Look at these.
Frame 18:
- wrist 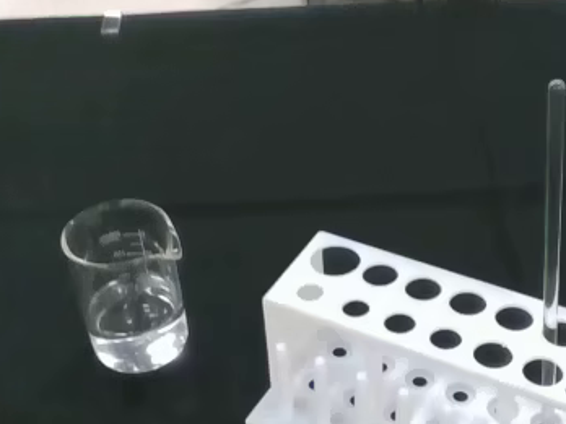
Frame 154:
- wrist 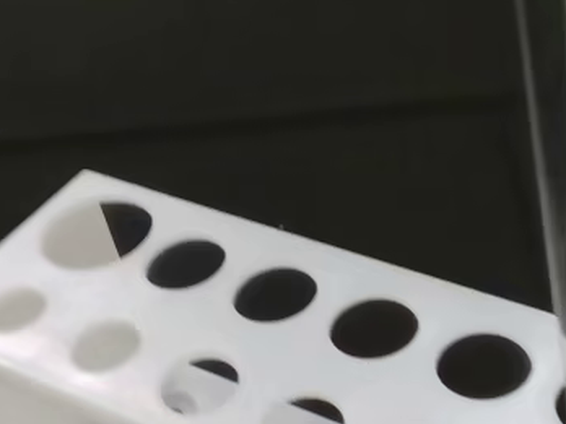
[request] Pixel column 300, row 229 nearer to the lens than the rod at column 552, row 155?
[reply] Nope
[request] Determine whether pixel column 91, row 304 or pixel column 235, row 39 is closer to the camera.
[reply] Pixel column 91, row 304
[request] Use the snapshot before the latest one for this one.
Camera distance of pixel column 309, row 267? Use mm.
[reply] Approximately 605 mm
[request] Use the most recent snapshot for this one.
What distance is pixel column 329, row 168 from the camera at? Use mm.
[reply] Approximately 430 mm
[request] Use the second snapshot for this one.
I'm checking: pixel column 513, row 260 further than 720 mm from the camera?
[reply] Nope
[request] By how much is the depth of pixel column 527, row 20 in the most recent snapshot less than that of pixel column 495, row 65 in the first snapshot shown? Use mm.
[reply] 795 mm
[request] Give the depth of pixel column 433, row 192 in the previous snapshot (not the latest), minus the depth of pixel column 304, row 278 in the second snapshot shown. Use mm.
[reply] 541 mm
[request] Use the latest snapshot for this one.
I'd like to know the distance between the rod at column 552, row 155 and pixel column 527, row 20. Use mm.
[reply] Approximately 25 mm
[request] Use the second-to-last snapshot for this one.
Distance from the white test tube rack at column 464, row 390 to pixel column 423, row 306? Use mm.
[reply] Approximately 56 mm
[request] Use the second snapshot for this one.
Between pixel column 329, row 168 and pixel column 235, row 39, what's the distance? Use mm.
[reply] Approximately 127 mm
